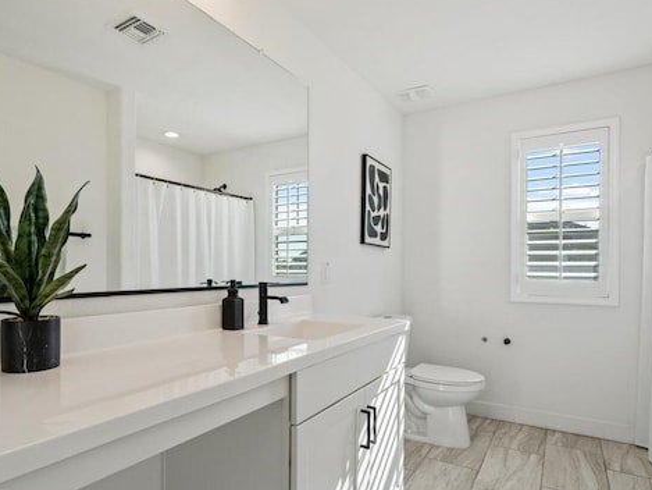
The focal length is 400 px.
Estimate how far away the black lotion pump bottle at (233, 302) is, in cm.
149.7
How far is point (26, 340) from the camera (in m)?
0.890
